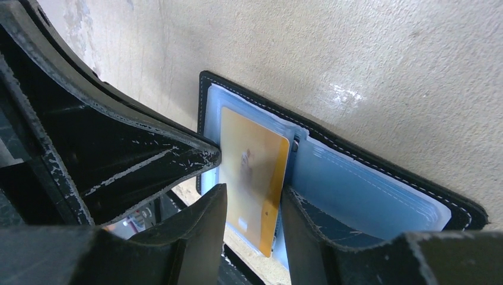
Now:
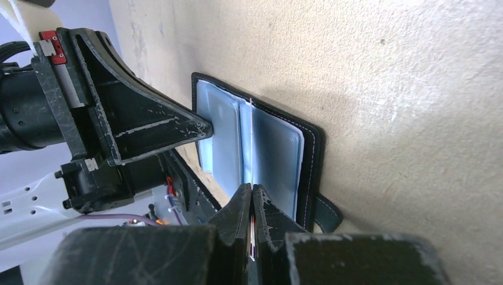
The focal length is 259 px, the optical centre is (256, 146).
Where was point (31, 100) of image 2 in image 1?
out of view
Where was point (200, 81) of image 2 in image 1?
[212, 86]
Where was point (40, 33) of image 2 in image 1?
moved
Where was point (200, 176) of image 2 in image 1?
[183, 197]
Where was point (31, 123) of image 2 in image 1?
out of view
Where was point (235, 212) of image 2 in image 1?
on the gripper
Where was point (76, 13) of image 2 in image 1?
out of view
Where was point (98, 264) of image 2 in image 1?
on the gripper
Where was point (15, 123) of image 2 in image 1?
out of view
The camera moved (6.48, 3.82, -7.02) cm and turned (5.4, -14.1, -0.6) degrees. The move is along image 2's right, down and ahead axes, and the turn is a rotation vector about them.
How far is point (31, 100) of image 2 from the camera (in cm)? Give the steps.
In image 1: out of view, so can't triangulate
Estimated depth ≈ 17.6 cm
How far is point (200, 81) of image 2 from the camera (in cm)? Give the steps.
In image 1: (212, 86)
Lens distortion: small
Without the rotation = (212, 86) rotated by (-5.4, 14.1, 0.6) degrees = (277, 112)
Shift in x = 277 - 200 = 77 px
Pixels from centre = 277 - 256 = 21 px
Depth = (focal length × move right - pixels from centre × move ahead) / shift = (259 × 6.48 - 21 × (-7.02)) / 77 = (1678.32 - (-147.42)) / 77 = 1825.74 / 77 = 23.7 cm
